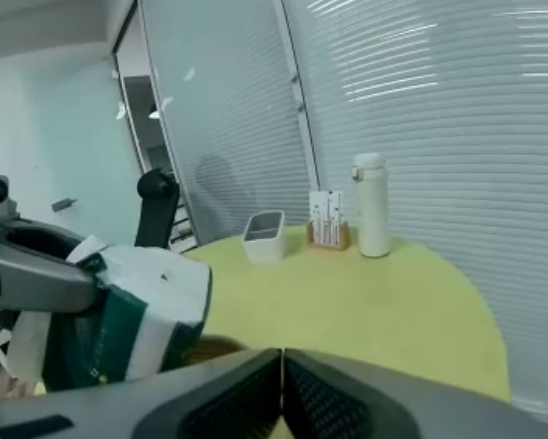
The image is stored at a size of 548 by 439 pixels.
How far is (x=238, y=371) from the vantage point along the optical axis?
0.083 metres

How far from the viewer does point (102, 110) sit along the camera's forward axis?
1.493m

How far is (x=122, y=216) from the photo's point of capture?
1607 millimetres

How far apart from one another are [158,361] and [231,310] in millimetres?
290

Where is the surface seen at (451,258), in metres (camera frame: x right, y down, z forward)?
(0.477, 0.100, 0.534)

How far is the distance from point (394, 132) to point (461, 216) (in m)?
0.273

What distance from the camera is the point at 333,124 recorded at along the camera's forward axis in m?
0.654

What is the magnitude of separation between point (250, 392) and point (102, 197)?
190.9 centimetres

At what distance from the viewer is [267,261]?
0.530m

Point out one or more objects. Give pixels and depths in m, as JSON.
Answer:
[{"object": "yellow-green table", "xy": [389, 292], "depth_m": 0.340}, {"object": "tissue pack", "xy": [133, 308], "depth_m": 0.107}]

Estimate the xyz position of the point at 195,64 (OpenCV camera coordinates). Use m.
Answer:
(-0.344, -0.675, 0.921)

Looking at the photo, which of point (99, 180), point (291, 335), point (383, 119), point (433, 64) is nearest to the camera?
point (291, 335)

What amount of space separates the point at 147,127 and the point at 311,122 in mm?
1556

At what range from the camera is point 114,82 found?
5.015 feet

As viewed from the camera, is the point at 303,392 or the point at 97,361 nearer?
the point at 303,392

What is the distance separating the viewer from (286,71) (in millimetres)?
682

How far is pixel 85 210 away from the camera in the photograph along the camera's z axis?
144.2cm

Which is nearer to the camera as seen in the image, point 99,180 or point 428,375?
point 428,375
